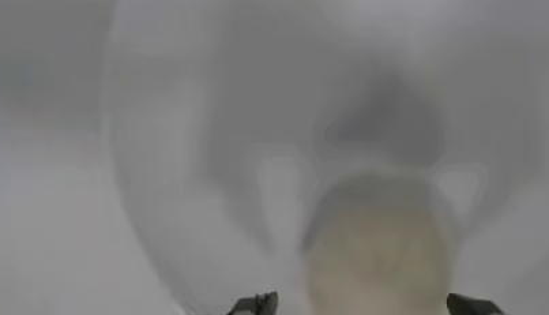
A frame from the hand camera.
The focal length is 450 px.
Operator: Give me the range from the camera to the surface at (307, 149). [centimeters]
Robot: 25.7cm.
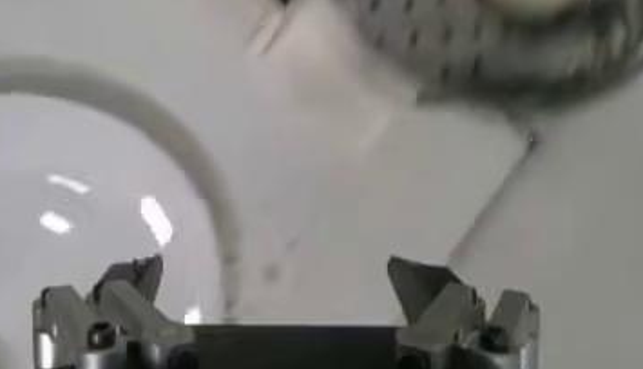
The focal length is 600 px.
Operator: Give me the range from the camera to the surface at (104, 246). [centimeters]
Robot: 45.6cm.
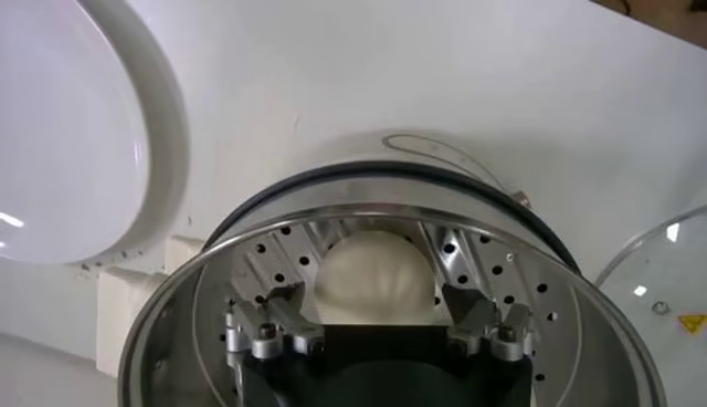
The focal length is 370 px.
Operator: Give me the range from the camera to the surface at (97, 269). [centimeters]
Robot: 44.4cm.
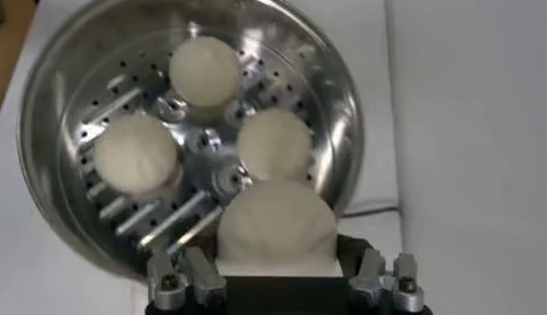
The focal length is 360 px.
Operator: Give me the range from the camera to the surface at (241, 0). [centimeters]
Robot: 38.4cm.
